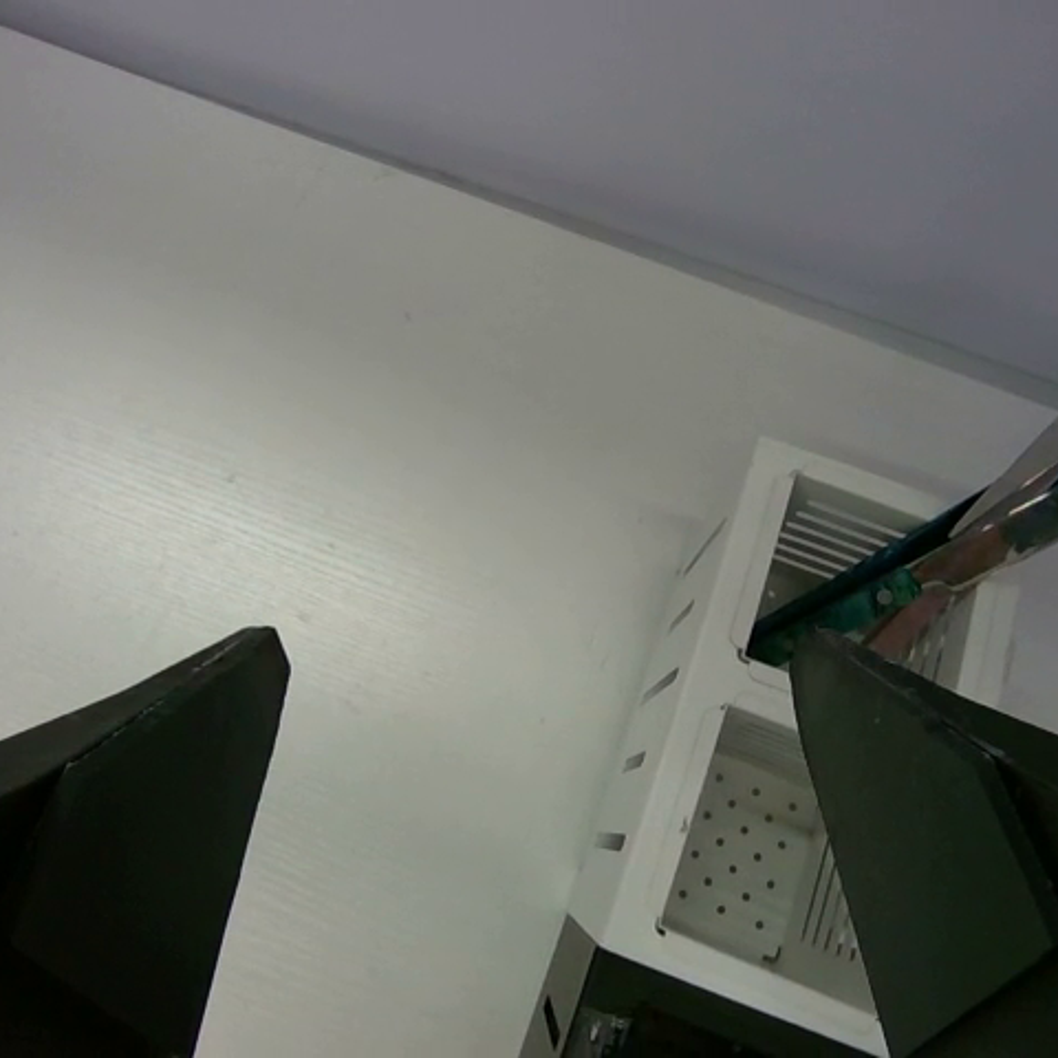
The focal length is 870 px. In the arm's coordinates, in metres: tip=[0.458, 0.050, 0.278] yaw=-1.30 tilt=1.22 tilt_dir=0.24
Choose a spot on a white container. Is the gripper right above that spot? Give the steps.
White container: at (708, 880)
Spot straight below the gripper: (502, 780)
Gap right in the picture ≈ 0.089 m
Gap up in the picture ≈ -0.043 m
Picture right, in the arm's axes = (cos(yaw), sin(yaw)) = (cos(-1.30), sin(-1.30)) = (0.267, -0.964)
Picture up, in the arm's axes = (-sin(yaw), cos(yaw)) = (0.964, 0.267)
Move = gap right × picture right + gap up × picture up = 0.089 × (0.267, -0.964) + (-0.043) × (0.964, 0.267) = (-0.018, -0.097) m
Target = tip + move = (0.458, 0.050) + (-0.018, -0.097) = (0.440, -0.047) m
Length of the move = √((-0.018)² + (-0.097)²) = 0.099 m
Lined up (within 0.02 m)? 0.099 ≥ 0.02, so no
